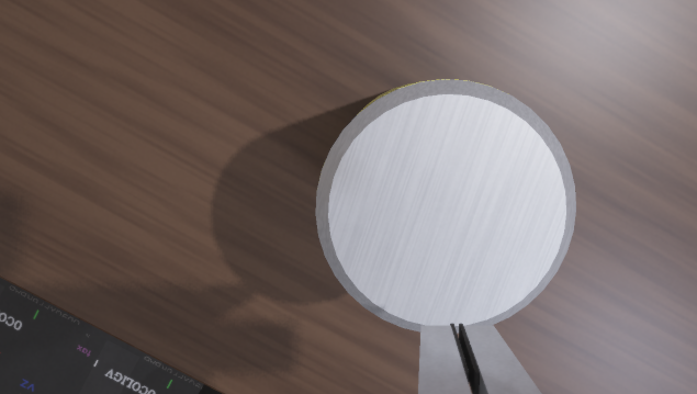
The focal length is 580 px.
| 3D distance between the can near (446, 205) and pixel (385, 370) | 15 cm |
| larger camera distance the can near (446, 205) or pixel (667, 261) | pixel (667, 261) |
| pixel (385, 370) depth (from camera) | 29 cm |
